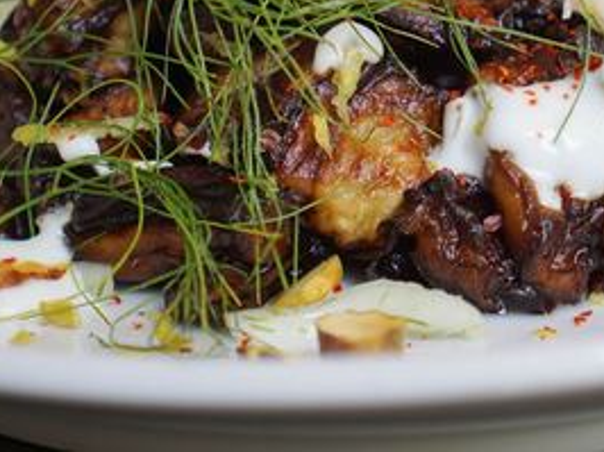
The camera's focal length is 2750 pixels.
what is distance of the shaved fennel slice located at 359,300 to the camera
Round it. Don't use digits.
Answer: forty-two centimetres
